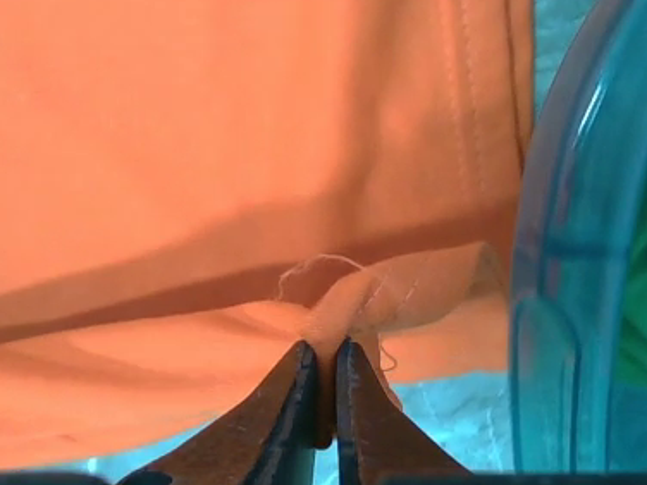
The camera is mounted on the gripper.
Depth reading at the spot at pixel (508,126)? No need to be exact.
Roughly 20 centimeters.

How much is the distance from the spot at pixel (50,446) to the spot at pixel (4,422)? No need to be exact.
About 2 centimeters apart.

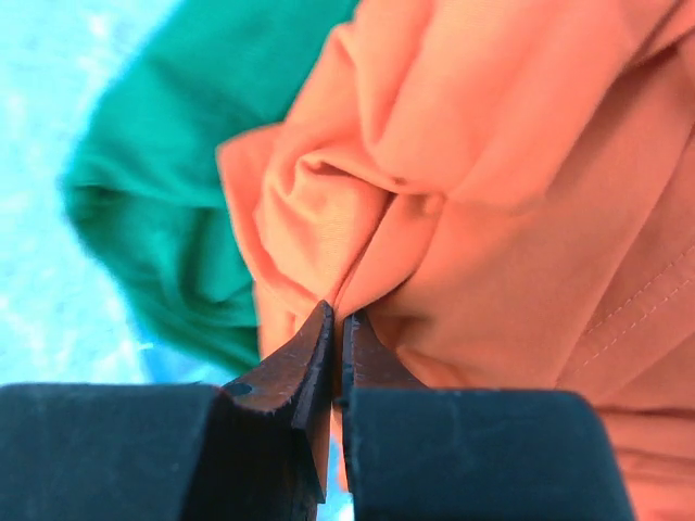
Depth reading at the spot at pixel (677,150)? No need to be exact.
Roughly 12 centimeters.

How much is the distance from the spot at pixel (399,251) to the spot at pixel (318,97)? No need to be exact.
About 6 centimeters apart.

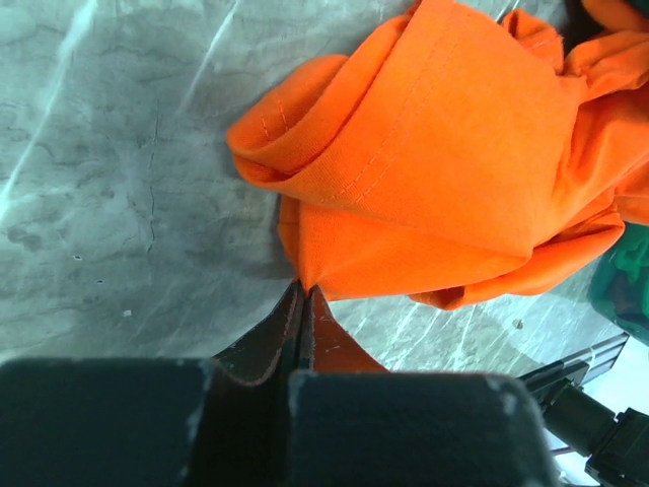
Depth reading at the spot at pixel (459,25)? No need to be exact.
Roughly 13 centimeters.

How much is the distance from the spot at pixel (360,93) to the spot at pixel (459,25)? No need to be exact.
About 4 centimeters apart.

